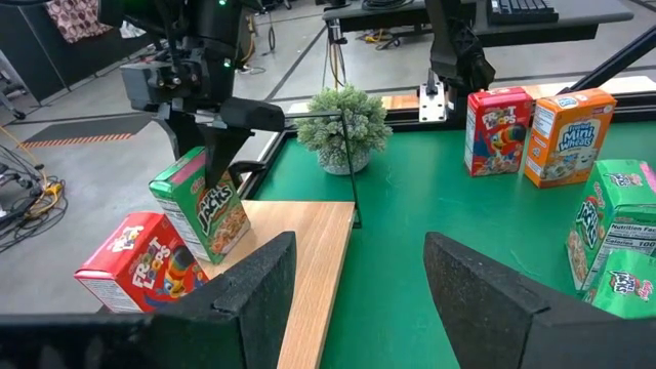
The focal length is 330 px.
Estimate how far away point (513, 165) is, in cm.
49.9
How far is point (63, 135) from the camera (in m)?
3.37
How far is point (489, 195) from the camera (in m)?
0.48
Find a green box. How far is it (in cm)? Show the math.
Position in the image: (206, 213)
Opposite edges: (175, 162), (232, 247)
Size in pixels = √((232 − 175)² + (247 − 162)²) = 102 px
Physical size ≈ 12.5 cm
Distance from the camera = focal length × physical size / size in pixels = 330 × 12.5 / 102 = 40.4 cm
